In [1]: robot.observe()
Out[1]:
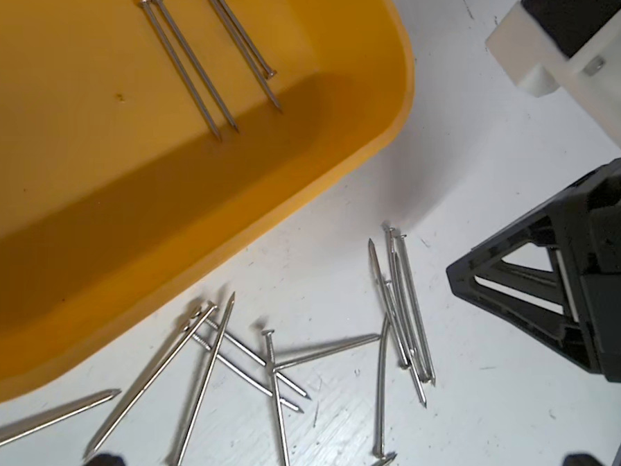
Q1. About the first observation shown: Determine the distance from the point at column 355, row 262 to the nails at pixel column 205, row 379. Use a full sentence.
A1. Measured point to point, the point at column 355, row 262 and the nails at pixel column 205, row 379 are 10.2cm apart.

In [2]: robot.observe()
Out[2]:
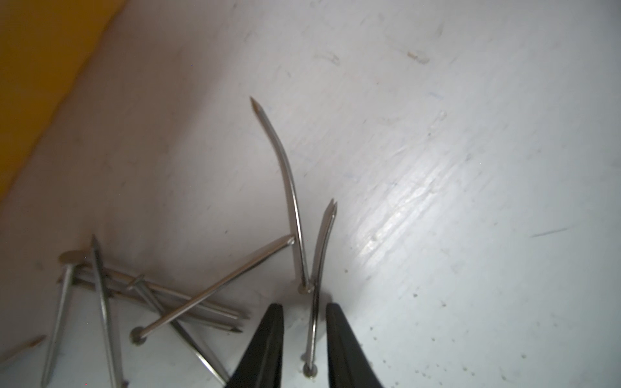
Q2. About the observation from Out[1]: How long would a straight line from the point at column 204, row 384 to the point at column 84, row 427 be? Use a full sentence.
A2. Measured point to point, the point at column 204, row 384 and the point at column 84, row 427 are 4.8cm apart.

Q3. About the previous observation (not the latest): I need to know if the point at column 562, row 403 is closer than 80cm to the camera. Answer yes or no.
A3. yes

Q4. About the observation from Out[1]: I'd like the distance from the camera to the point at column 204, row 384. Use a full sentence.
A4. In camera coordinates, the point at column 204, row 384 has a depth of 21.9cm.

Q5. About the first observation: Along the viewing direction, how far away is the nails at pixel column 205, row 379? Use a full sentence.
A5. Along the camera's viewing axis, the nails at pixel column 205, row 379 are 22.0cm out.

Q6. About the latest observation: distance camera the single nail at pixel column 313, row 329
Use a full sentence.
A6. The depth of the single nail at pixel column 313, row 329 is 9.6cm.

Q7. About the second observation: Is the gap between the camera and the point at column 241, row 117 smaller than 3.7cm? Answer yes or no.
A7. no

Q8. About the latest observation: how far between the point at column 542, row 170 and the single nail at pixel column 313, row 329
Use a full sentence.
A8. Measured in 3D, the distance from the point at column 542, row 170 to the single nail at pixel column 313, row 329 is 11.1cm.

